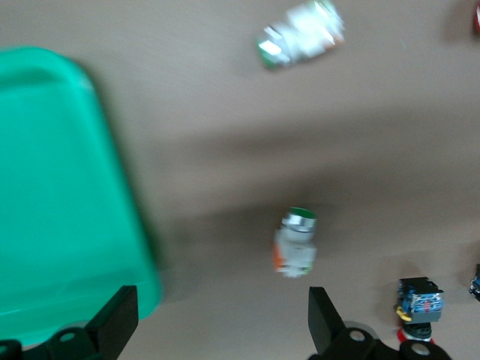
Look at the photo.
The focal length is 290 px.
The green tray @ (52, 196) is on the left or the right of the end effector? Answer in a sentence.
To grasp the green tray @ (52, 196), the jaws have to slide left.

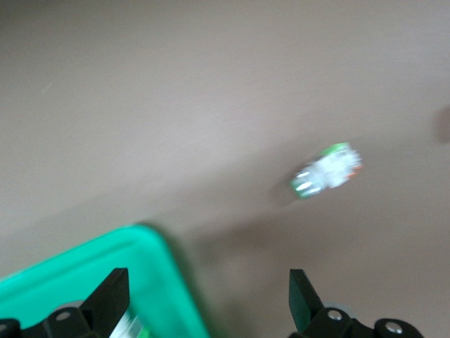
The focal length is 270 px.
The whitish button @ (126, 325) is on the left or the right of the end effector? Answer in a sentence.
To grasp the whitish button @ (126, 325), the jaws have to slide left.

